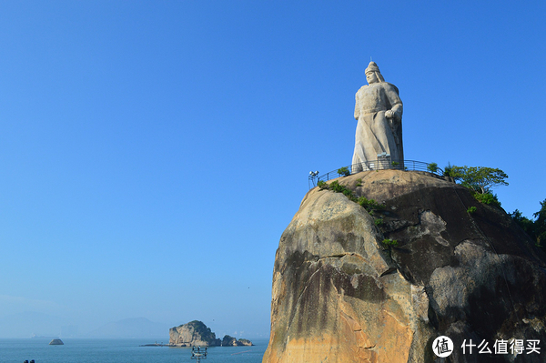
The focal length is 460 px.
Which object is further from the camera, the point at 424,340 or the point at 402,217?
the point at 402,217

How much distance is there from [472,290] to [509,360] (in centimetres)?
303

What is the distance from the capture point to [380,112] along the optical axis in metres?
27.4

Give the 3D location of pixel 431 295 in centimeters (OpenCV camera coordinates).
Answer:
(651, 466, 1888)

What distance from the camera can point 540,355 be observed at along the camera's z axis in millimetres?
19172

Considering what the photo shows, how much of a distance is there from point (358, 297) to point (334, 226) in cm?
374

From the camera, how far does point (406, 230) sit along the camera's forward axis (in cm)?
2142

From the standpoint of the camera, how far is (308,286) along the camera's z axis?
843 inches

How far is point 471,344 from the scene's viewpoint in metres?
18.4

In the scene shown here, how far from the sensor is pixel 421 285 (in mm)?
19141

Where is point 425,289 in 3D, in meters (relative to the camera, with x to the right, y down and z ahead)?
(6.22, 4.42, 18.78)

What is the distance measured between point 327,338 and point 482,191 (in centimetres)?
1231

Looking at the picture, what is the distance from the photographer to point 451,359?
17.9 meters

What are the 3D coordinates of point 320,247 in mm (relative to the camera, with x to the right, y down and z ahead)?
(2276, 3165, 21938)

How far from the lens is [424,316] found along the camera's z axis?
18.1 m

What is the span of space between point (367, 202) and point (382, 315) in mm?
5615

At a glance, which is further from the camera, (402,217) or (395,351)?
(402,217)

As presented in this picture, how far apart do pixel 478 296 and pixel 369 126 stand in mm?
11650

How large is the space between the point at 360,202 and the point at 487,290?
6.64m

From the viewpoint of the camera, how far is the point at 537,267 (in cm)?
2088
